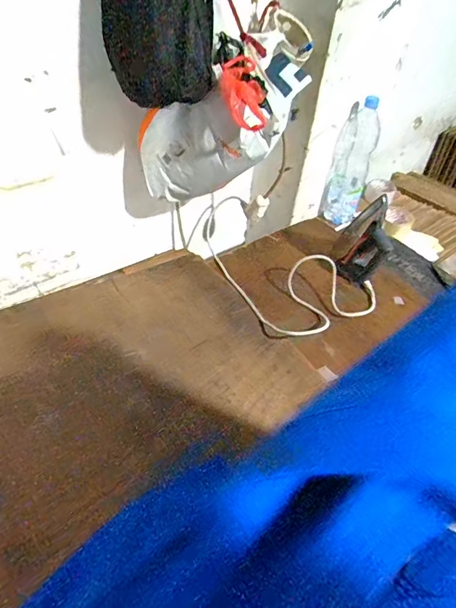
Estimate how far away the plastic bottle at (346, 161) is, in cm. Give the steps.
Edges: (371, 95), (332, 224)
Physical span ≈ 36.2 cm
Span in pixels = √((371 − 332)² + (224 − 95)²) = 135 px
Focal length ≈ 420 px
Depth = focal length × physical span ÷ span in pixels = 420 × 36.2 ÷ 135 = 112.6 cm
